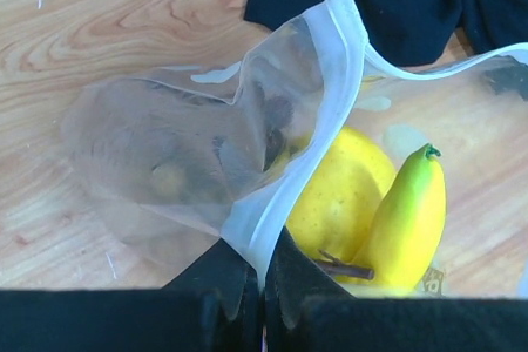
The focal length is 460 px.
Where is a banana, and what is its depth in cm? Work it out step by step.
Location: (403, 239)
Edges: (379, 286), (439, 162)
Size in pixels = √((439 − 379)² + (286 − 162)²) = 138 px
Actual size ≈ 5.8 cm
Depth = focal length × actual size ÷ size in pixels = 460 × 5.8 ÷ 138 = 19.3 cm
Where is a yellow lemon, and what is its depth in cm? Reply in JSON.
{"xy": [330, 220], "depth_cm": 20.5}
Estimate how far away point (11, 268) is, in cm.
33.0
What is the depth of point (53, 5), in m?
0.335
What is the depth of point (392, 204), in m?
0.194
